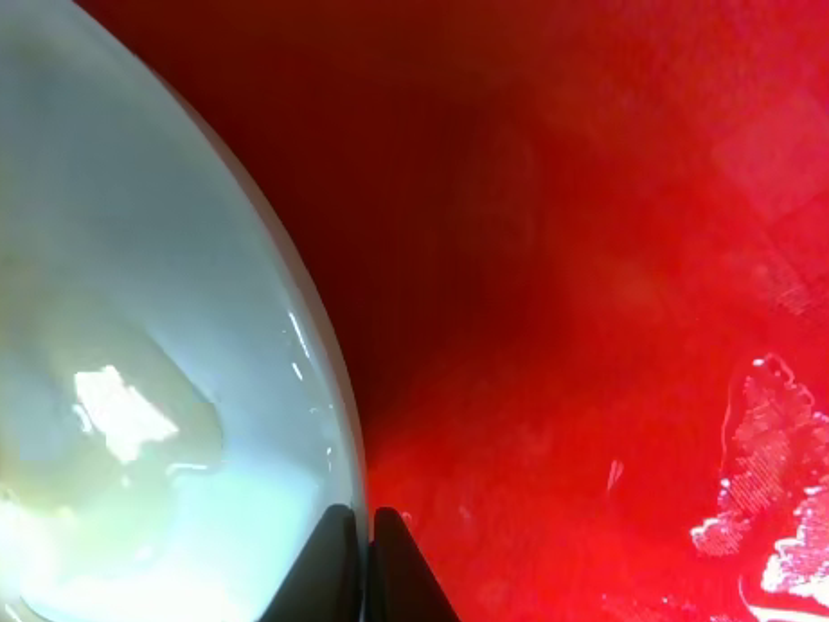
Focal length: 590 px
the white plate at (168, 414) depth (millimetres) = 119
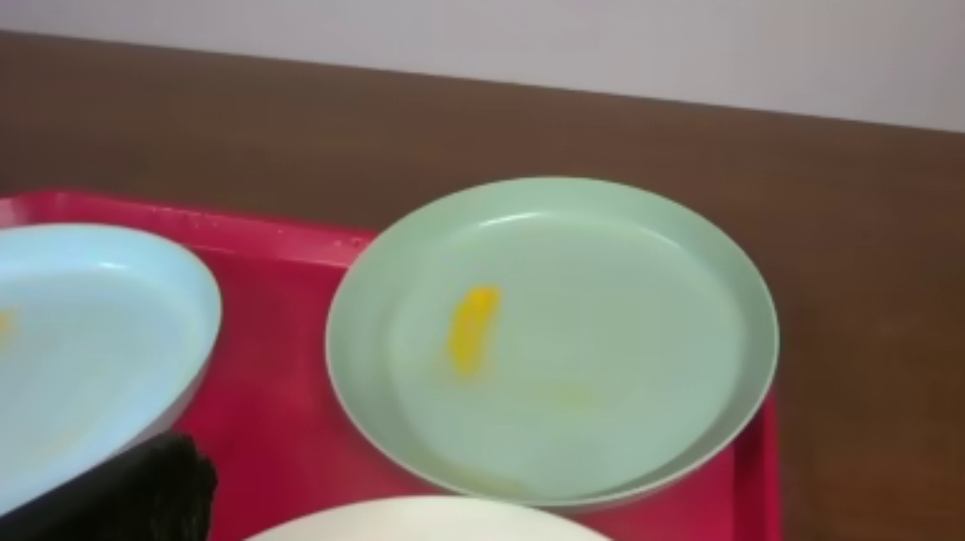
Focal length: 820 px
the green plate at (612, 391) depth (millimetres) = 335
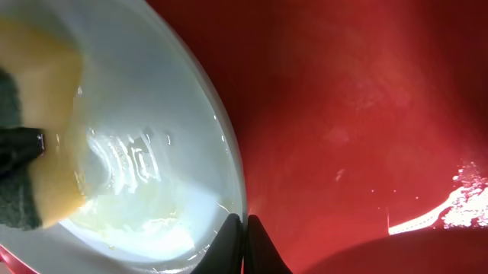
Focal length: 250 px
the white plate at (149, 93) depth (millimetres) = 101
